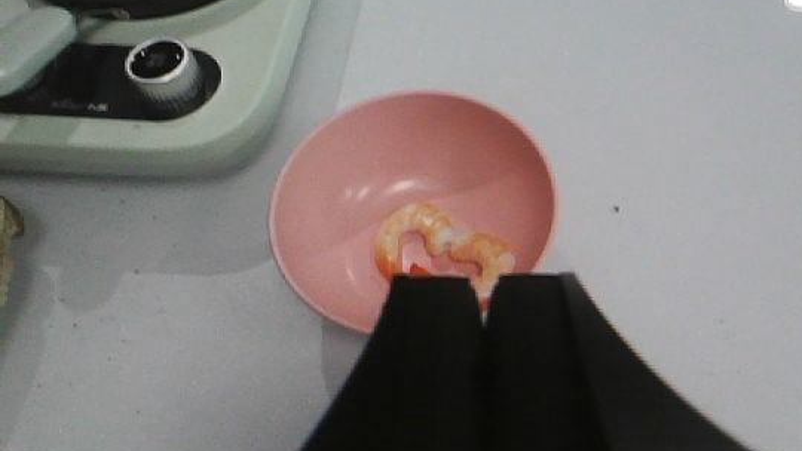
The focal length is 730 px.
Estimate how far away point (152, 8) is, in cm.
40.8
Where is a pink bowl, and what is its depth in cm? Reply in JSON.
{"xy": [440, 149], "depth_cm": 39.4}
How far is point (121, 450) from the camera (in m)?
0.335
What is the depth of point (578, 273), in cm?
38.1
